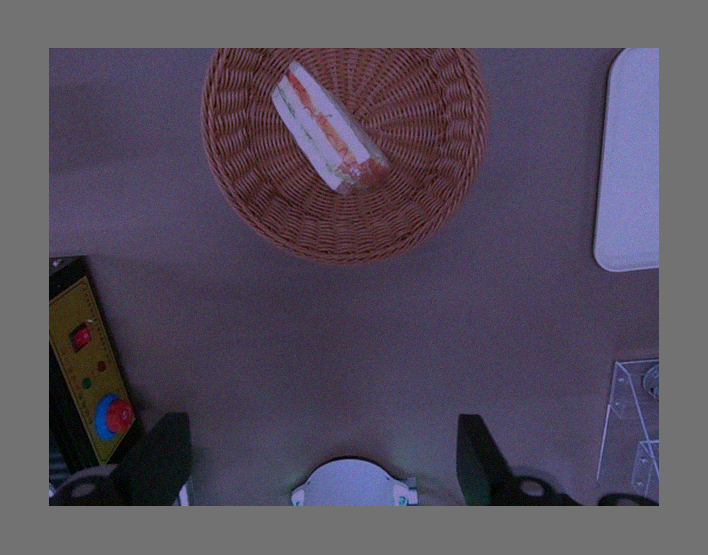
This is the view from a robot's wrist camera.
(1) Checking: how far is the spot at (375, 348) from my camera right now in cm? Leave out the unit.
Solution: 63.0
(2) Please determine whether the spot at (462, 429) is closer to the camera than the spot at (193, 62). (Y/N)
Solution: Y
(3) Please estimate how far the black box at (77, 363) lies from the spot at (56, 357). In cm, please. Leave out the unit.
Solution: 3.8
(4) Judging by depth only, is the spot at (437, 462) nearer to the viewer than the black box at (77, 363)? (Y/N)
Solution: N
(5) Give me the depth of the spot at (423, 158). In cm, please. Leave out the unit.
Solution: 51.1
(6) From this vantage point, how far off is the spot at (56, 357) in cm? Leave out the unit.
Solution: 51.1
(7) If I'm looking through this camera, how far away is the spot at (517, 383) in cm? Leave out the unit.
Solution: 65.0
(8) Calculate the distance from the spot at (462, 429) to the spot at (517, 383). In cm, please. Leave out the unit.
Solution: 56.2
